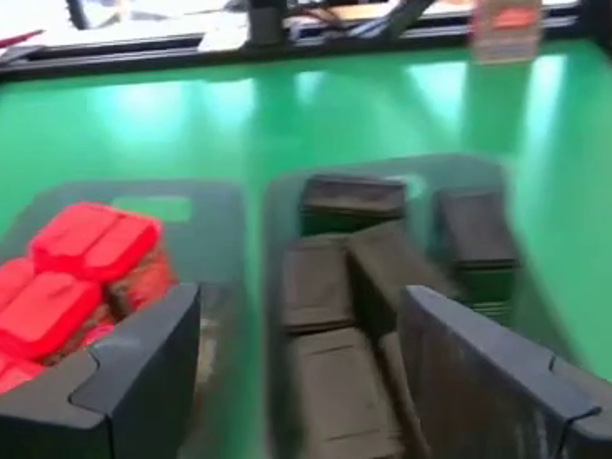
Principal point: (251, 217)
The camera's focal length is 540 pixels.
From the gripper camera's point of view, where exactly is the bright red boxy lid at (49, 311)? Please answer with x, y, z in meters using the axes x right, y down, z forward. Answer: (-0.096, 0.044, 0.256)
